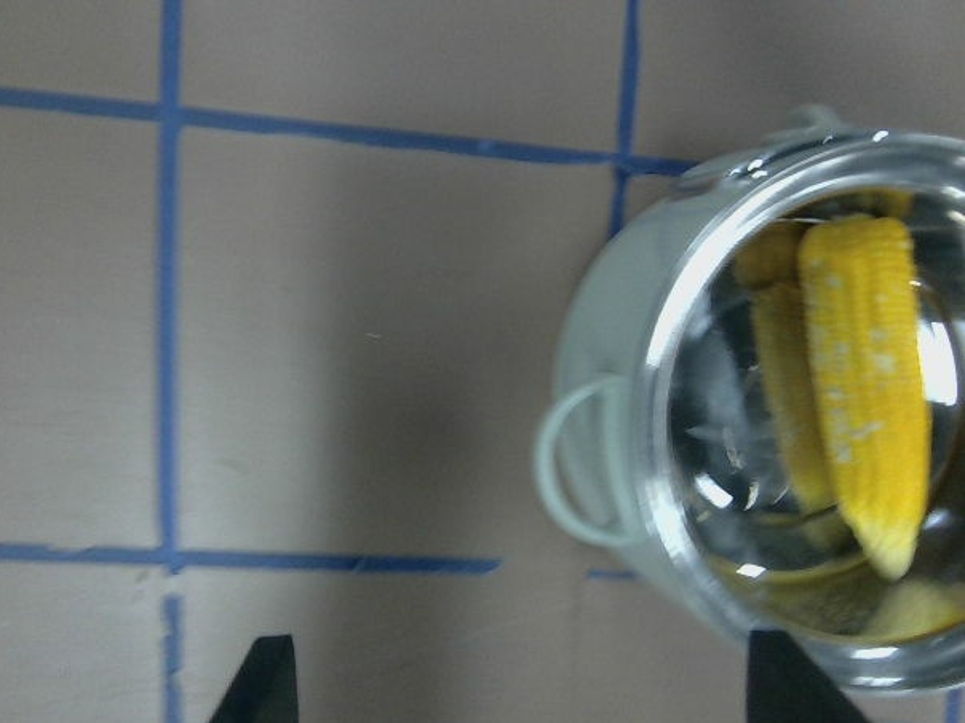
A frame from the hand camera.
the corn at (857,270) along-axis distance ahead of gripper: 190mm.
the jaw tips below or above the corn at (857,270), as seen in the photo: Below.
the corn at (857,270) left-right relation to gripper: Right.
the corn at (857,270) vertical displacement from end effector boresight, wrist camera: Up 89mm.
